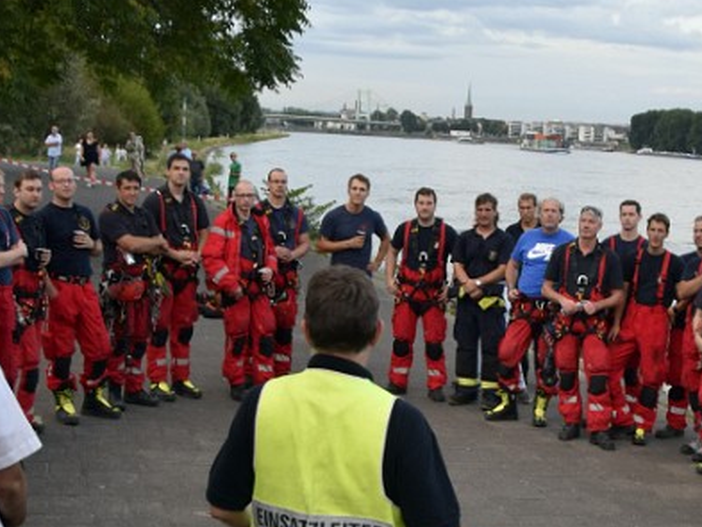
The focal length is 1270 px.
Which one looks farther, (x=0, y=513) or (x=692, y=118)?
(x=692, y=118)

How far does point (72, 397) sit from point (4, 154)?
115 ft

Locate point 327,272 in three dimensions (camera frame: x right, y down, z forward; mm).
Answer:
(-64, 30, 3811)

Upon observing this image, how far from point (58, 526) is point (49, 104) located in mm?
41081

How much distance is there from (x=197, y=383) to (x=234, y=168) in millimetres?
12491

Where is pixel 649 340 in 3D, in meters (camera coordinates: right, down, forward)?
(2.60, 0.66, 10.91)

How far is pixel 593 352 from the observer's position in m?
10.8

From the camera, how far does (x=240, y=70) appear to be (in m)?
19.9

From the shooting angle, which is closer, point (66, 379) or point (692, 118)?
point (66, 379)

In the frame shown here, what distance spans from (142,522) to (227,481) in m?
4.30

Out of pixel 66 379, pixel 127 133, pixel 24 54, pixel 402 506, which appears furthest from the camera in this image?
pixel 127 133

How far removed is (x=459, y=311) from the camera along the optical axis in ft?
39.7

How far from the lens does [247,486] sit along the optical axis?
12.3 ft

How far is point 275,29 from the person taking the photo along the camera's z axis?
1964 centimetres

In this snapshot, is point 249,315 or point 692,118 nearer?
point 249,315

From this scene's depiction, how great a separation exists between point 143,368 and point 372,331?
25.7 ft

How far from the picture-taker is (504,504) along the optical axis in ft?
28.7

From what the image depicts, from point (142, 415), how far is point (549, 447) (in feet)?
11.3

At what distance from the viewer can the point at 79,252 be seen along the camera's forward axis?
1024cm

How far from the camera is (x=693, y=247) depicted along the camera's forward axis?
11.7 m

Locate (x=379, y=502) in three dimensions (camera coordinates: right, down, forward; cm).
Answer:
(8, 67, 356)

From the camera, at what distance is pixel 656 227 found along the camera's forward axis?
10.9 m

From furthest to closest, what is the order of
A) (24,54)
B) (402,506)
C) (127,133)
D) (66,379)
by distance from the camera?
(127,133), (24,54), (66,379), (402,506)
